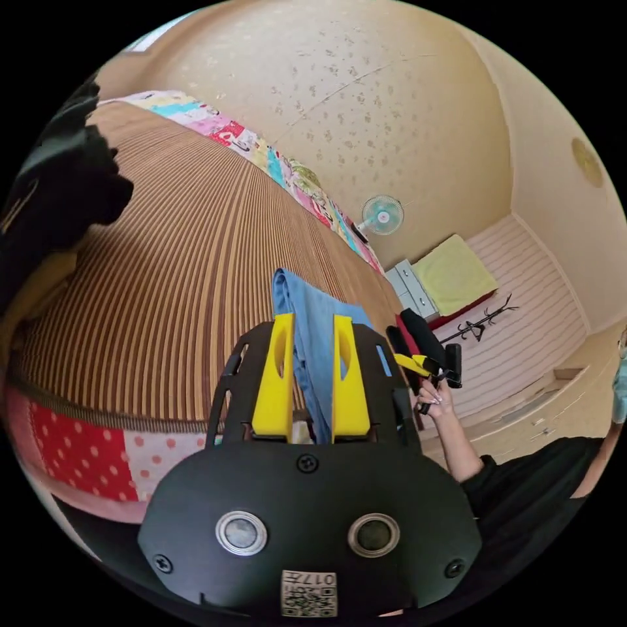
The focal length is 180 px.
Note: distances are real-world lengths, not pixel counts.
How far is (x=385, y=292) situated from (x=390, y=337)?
499 mm

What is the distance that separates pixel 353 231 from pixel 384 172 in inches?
27.53

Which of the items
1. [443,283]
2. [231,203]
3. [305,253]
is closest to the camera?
[231,203]

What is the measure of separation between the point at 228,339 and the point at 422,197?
2377mm

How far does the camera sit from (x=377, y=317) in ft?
2.712

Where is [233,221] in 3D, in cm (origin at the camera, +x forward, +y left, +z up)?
(34.7, 18.1, 21.4)

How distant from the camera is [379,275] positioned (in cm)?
138.8

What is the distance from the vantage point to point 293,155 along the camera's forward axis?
45.09 inches

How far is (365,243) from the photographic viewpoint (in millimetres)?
1696

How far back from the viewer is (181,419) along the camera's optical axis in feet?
0.442

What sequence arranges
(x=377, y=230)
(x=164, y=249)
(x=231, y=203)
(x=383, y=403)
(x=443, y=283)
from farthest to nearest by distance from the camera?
(x=443, y=283)
(x=377, y=230)
(x=231, y=203)
(x=164, y=249)
(x=383, y=403)

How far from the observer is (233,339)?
0.227 meters

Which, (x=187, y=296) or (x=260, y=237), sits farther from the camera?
(x=260, y=237)

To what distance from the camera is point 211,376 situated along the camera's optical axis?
18.3 cm

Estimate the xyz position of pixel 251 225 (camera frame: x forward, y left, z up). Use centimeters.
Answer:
(39.4, 15.6, 22.6)

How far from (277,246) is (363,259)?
0.926 meters

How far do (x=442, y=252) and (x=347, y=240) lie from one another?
192.8 cm

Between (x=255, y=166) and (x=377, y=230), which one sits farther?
(x=377, y=230)

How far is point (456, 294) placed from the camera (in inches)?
79.57

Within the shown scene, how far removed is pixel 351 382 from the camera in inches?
3.10

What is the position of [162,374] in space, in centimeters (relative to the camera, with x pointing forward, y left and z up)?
(14.2, 15.3, -5.5)

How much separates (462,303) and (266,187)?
2553mm

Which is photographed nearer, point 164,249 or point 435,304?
point 164,249
